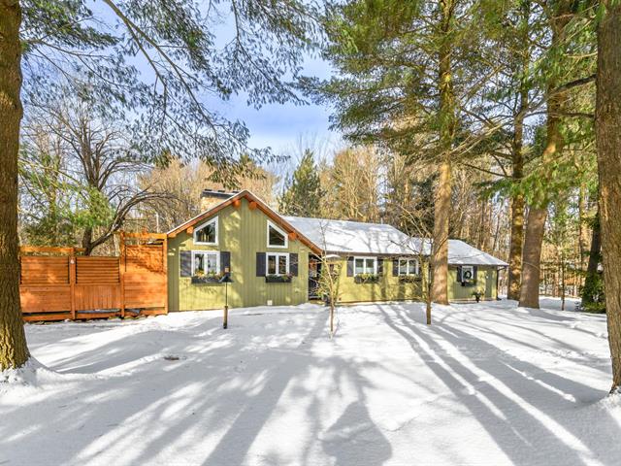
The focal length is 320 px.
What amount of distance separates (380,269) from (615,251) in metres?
12.6

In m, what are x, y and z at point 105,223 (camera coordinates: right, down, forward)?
(-4.16, -0.19, 6.56)

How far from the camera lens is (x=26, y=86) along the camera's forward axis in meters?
6.15

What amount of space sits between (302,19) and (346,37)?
3.14ft

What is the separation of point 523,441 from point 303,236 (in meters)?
11.0

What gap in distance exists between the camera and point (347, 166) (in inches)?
953

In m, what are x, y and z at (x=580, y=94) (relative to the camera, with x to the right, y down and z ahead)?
(6.10, -3.12, 7.31)

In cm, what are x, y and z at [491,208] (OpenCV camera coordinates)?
(1503, -206, 2688)

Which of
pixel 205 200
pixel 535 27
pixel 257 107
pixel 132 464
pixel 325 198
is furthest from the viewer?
pixel 325 198

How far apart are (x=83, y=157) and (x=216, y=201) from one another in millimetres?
5035

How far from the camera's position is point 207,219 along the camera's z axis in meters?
11.8

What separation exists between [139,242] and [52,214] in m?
4.53

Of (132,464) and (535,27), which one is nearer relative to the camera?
(132,464)

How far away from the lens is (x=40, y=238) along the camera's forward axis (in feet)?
42.0

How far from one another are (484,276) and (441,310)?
9.49 meters

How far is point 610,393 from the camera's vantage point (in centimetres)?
303

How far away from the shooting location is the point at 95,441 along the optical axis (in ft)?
8.79

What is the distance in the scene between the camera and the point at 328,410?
3.31m

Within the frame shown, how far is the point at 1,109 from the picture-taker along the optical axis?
3.74 m

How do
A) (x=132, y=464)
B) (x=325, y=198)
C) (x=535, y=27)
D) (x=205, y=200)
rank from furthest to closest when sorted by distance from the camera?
(x=325, y=198), (x=205, y=200), (x=535, y=27), (x=132, y=464)

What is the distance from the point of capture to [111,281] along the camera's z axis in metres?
10.2

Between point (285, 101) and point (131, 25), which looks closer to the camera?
point (131, 25)
